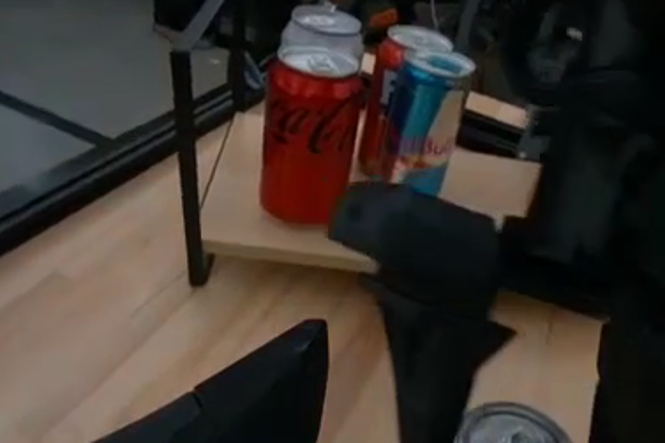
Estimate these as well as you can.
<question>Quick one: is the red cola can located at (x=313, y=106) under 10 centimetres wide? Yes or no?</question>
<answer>Yes.</answer>
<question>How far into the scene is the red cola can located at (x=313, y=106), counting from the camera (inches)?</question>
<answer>About 14.5 inches.</answer>
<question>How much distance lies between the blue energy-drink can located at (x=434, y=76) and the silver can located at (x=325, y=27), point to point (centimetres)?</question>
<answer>Looks like 11.1 centimetres.</answer>
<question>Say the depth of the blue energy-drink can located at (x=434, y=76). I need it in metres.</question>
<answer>Approximately 0.387 metres.</answer>
